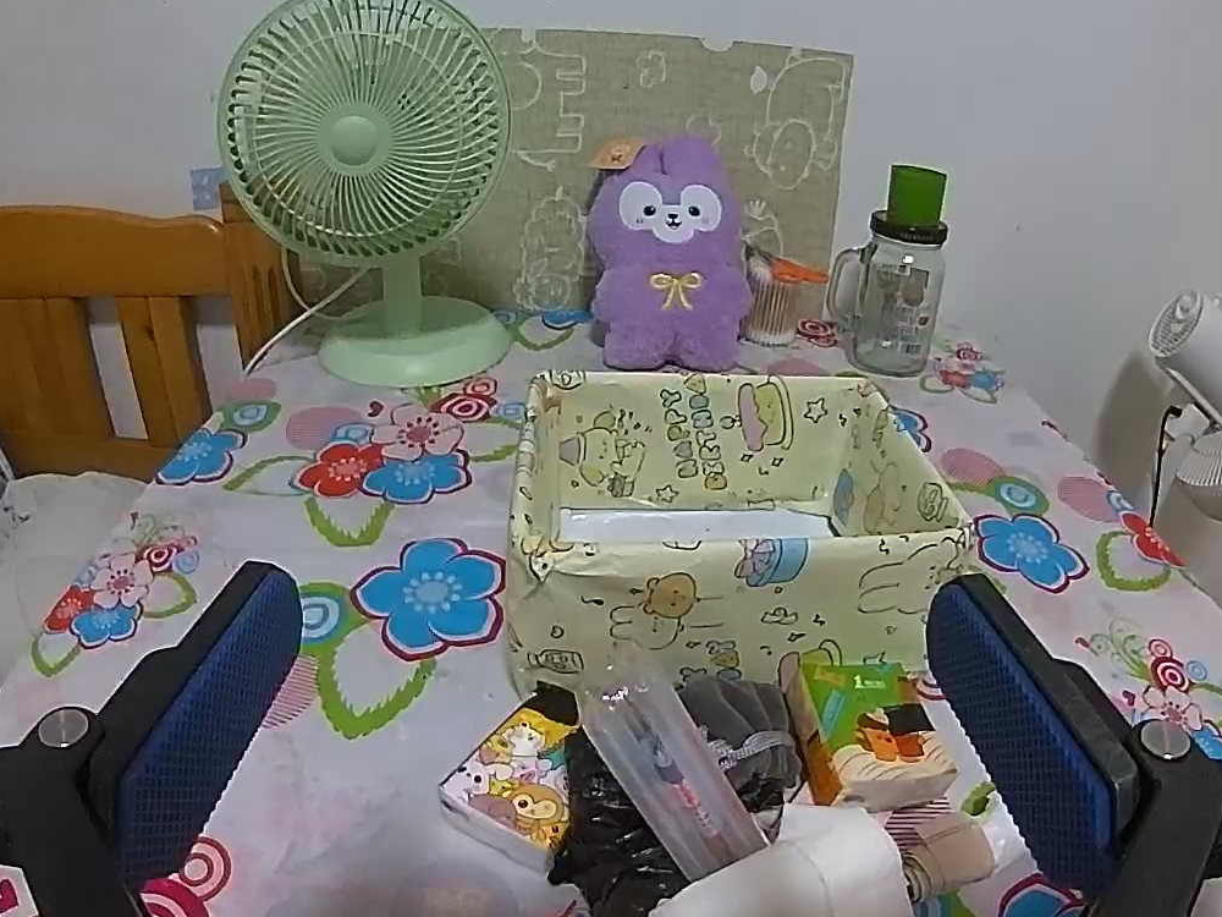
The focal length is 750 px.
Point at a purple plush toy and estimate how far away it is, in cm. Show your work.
Position in the image: (675, 296)
Opposite edges: (601, 260), (739, 250)
Apparent size = sqrt((739 - 601)**2 + (260 - 250)**2) = 138 px
Physical size ~ 12.2 cm
Depth = focal length * physical size / apparent size = 750 * 12.2 / 138 = 66.3 cm
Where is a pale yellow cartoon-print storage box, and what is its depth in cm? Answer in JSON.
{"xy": [606, 439], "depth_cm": 41.9}
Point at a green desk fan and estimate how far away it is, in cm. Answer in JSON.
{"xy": [362, 108], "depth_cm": 46.8}
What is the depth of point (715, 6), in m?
0.66
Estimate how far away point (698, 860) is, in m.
0.21
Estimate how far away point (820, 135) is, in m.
0.71
